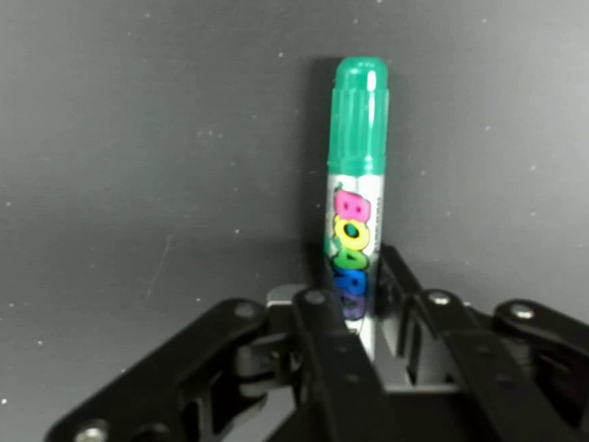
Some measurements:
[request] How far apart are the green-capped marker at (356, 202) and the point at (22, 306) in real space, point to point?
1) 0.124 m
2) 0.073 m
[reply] 1
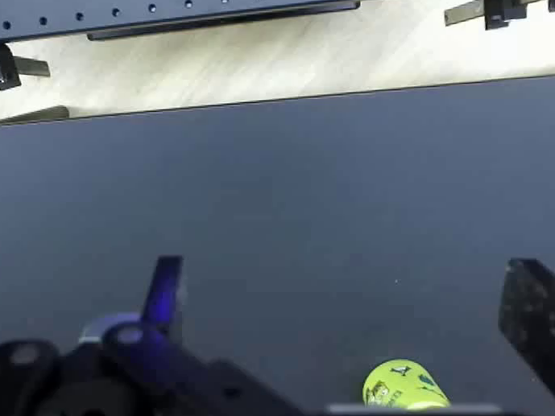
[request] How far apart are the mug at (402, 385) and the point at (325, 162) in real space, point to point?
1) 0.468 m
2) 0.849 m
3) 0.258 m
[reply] 3
